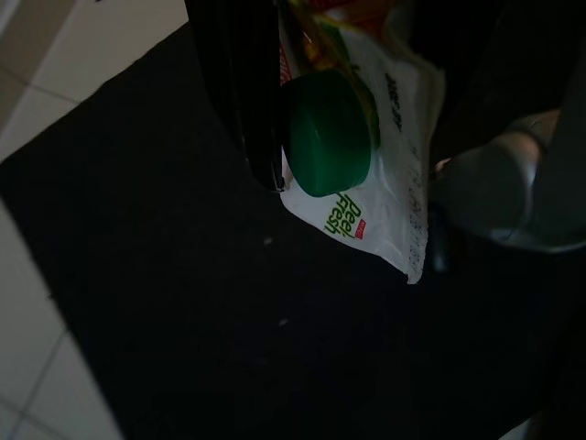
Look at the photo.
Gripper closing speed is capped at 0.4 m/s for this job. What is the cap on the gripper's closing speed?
The gripper's closing speed is capped at 0.4 m/s.

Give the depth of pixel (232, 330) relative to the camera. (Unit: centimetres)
54.6cm.

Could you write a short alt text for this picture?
A white Peel Fresh package and a green cap seen above a dark mat on a tiled floor.

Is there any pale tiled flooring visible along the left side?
Yes, pale tiles are visible there.

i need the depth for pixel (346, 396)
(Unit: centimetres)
51.3cm.

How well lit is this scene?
It is quite dim, with much of the picture falling into deep shadow.

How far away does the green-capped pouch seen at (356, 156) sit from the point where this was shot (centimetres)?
7.6cm.

